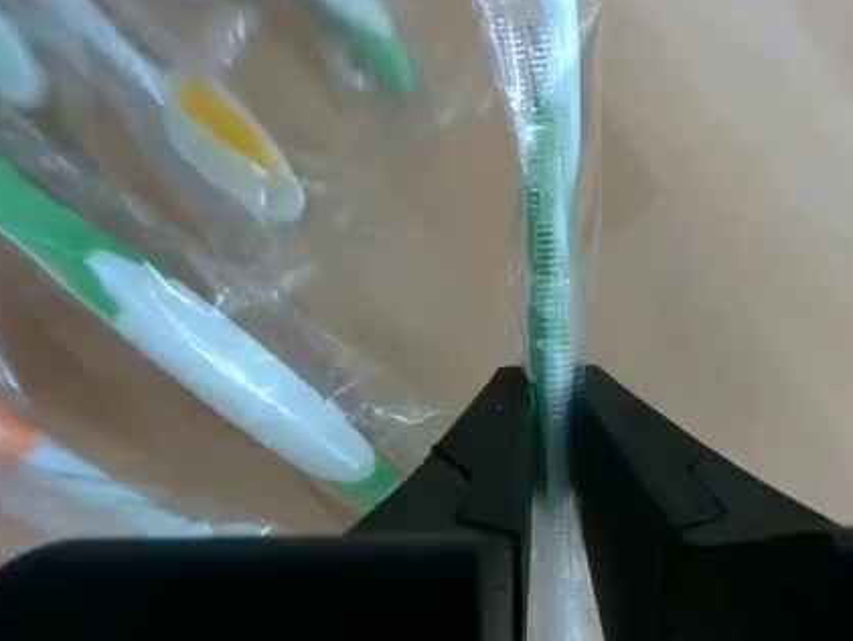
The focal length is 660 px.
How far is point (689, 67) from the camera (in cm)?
13.6
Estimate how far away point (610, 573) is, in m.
0.080
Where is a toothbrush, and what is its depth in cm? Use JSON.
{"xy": [146, 305], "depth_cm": 12.4}
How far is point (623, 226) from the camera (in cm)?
13.6
